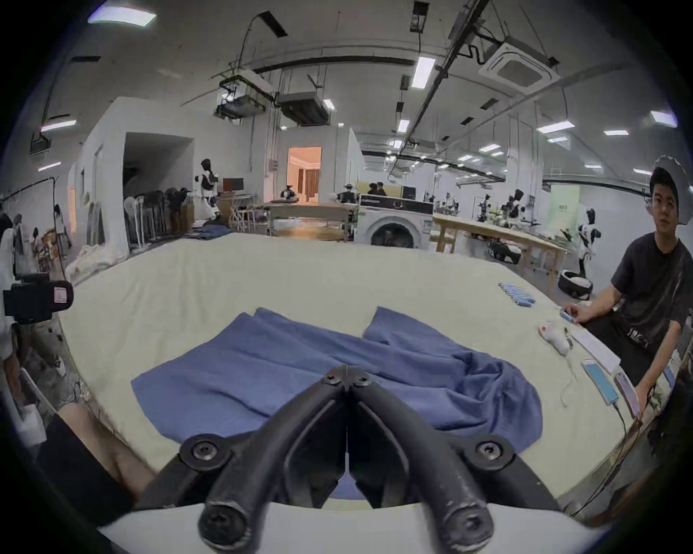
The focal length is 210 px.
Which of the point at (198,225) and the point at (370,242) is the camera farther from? The point at (198,225) lies farther out.
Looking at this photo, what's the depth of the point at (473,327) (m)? Looks like 0.421m.
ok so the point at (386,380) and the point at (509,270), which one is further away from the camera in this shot That's the point at (509,270).
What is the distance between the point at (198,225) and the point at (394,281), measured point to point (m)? About 3.902m, straight-line.
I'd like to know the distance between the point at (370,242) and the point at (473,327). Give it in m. 1.261m or so.
